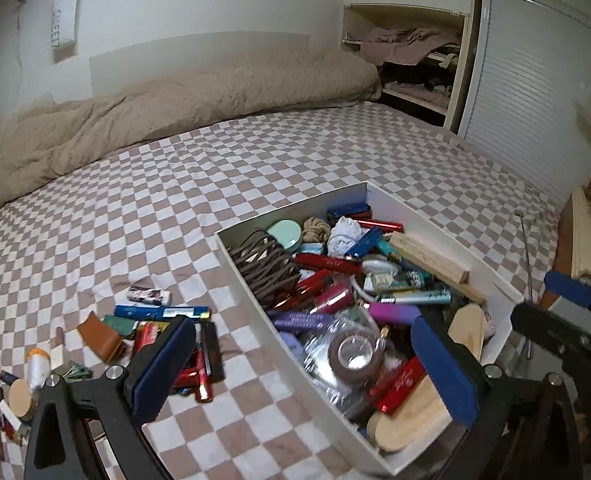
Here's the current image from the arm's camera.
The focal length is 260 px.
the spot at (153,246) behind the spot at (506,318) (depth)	191 millimetres.
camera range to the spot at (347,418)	177 millimetres.
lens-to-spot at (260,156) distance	701 millimetres.
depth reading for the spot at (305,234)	352 millimetres.
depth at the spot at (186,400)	245 millimetres.
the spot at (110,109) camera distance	709 millimetres.
